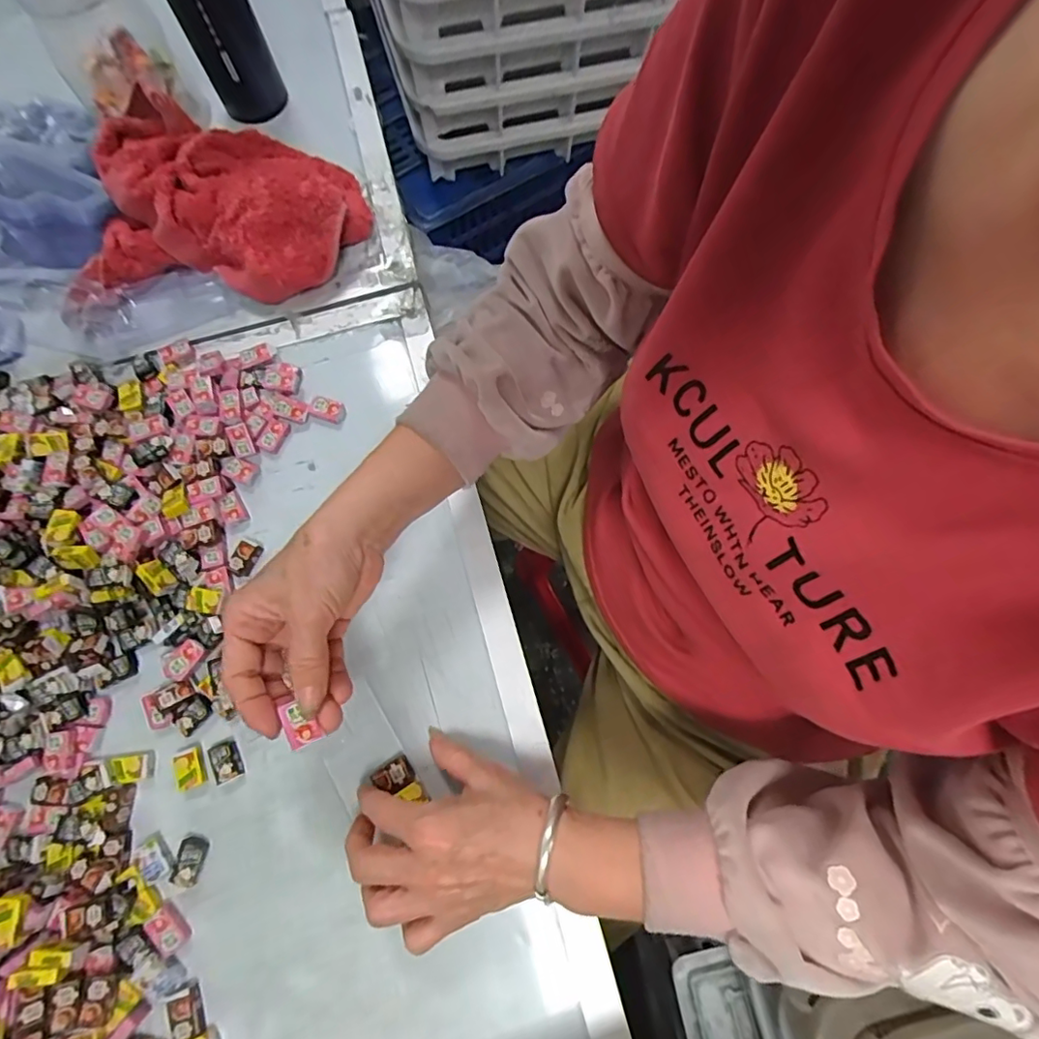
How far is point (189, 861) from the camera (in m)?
0.361
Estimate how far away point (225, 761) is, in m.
0.379
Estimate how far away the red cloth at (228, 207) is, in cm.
48.3
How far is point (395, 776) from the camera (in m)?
0.371
